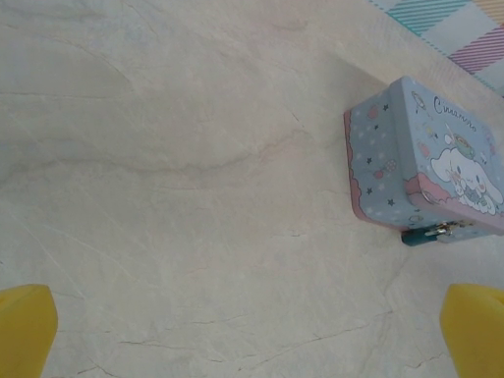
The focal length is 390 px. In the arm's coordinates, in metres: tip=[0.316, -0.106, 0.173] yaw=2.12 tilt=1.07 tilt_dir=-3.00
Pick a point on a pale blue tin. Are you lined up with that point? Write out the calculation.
Pale blue tin: at (432, 163)
Going straight down, the gripper lands at: (75, 335)
Offset right in the image ≈ 0.254 m
Offset up in the image ≈ 0.143 m
Image right, in the arm's axes = (cos(yaw), sin(yaw)) = (cos(2.12), sin(2.12)) = (-0.522, 0.853)
Image up, in the arm's axes = (-sin(yaw), cos(yaw)) = (-0.853, -0.522)
Move = offset right · image right + offset up · image up = 0.254 · (-0.522, 0.853) + 0.143 · (-0.853, -0.522) = (-0.255, 0.142) m
Target = tip + move = (0.316, -0.106) + (-0.255, 0.142) = (0.061, 0.036) m
Length of the move = √((-0.255)² + 0.142²) = 0.292 m
Lined up (within 0.02 m)? 0.292 ≥ 0.02, so no
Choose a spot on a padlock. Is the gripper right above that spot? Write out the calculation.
Padlock: at (430, 235)
Going straight down, the gripper lands at: (75, 335)
Offset right in the image ≈ 0.311 m
Offset up in the image ≈ 0.099 m
Image right, in the arm's axes = (cos(yaw), sin(yaw)) = (cos(2.12), sin(2.12)) = (-0.522, 0.853)
Image up, in the arm's axes = (-sin(yaw), cos(yaw)) = (-0.853, -0.522)
Move = offset right · image right + offset up · image up = 0.311 · (-0.522, 0.853) + 0.099 · (-0.853, -0.522) = (-0.247, 0.214) m
Target = tip + move = (0.316, -0.106) + (-0.247, 0.214) = (0.069, 0.108) m
Length of the move = √((-0.247)² + 0.214²) = 0.327 m
Lined up (within 0.02 m)? 0.327 ≥ 0.02, so no
